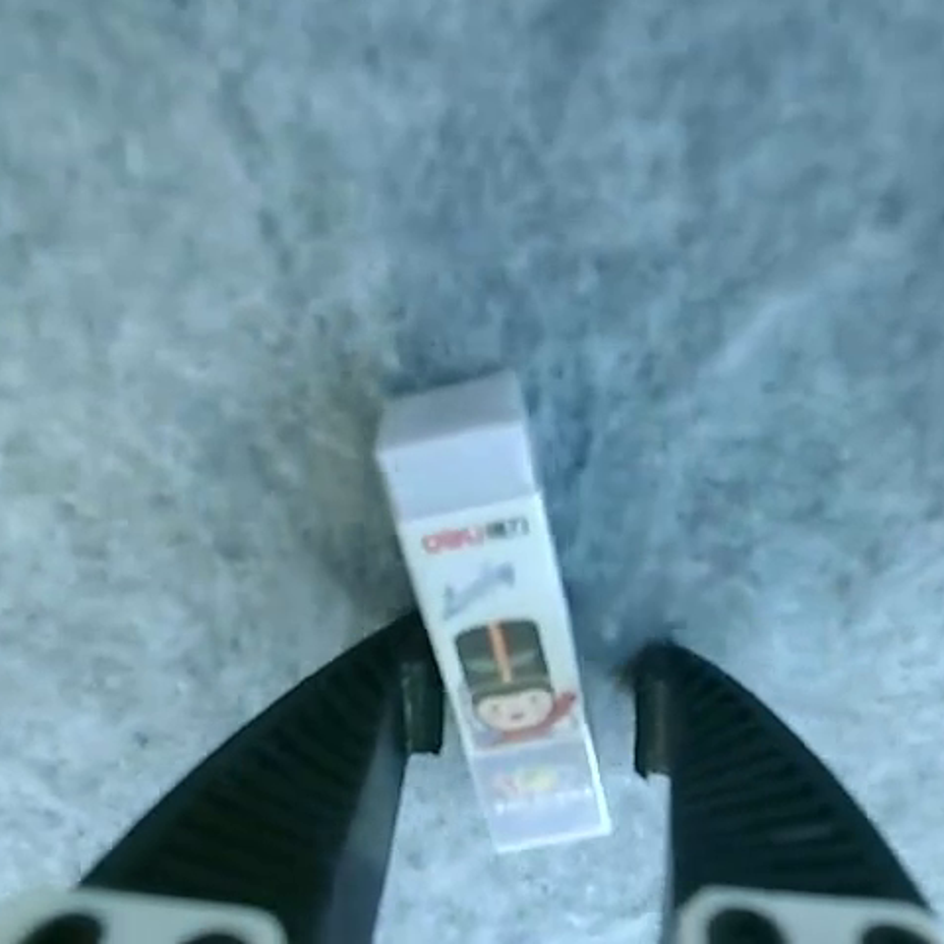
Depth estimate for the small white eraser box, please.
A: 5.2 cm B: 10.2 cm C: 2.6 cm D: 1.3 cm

B

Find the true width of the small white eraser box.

1.7 cm

